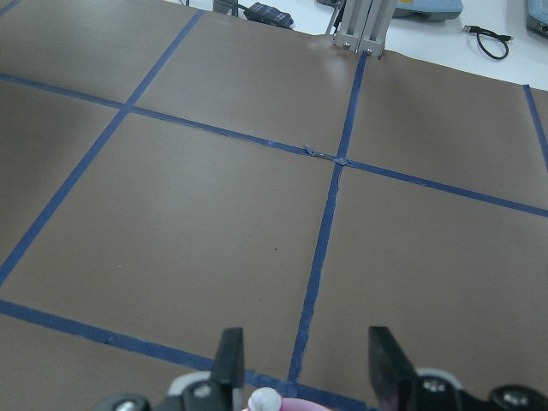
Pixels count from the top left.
[request] Which of the two, the spot at <292, 285> or the spot at <323, 143>, is further from the camera?
[reply] the spot at <323, 143>
[request] For this image, determine the depth of the spot at <356, 172>. Roughly is fine.
[reply] 428 millimetres
[request] In this picture, how far from the camera is the spot at <432, 242>? Roughly is fine.
[reply] 382 millimetres
[request] Has the spot at <488, 206> got more than 300 millimetres of space between it and the camera?
[reply] yep
